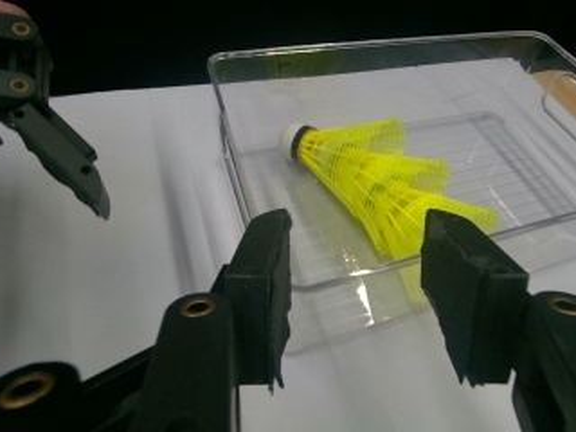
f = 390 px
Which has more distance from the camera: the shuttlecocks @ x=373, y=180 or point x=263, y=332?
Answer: shuttlecocks @ x=373, y=180
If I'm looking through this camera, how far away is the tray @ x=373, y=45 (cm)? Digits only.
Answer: 25.2
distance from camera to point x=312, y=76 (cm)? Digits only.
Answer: 25.5
